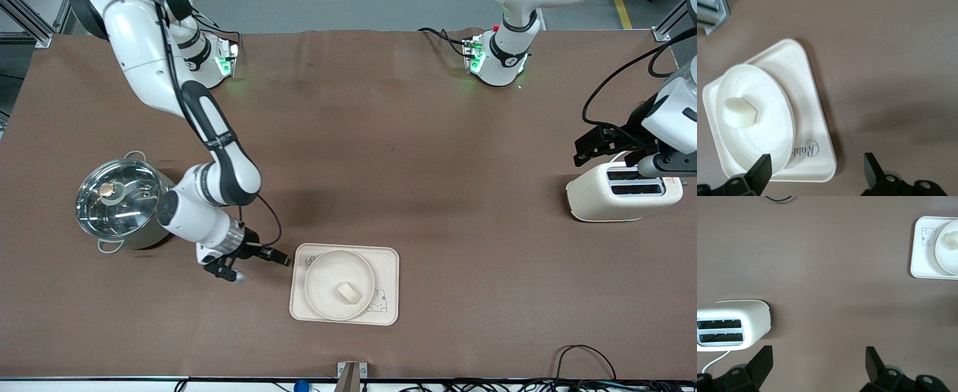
I want to know the distance between the gripper fingertips and the plate seen at (774, 106).
1. 10 cm 2. 14 cm 3. 21 cm
2
